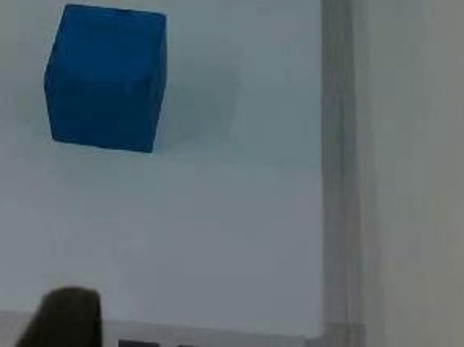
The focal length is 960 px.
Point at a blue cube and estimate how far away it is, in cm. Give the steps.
Location: (106, 70)
Opposite edges: (97, 145), (112, 9)
Apparent size = √((112 - 97)² + (145 - 9)²) = 137 px
Physical size ≈ 6.6 cm
Distance from the camera = focal length · physical size / apparent size = 960 · 6.6 / 137 = 46.2 cm
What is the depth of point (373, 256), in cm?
42.7
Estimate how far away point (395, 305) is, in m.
0.412
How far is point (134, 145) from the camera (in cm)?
45.9
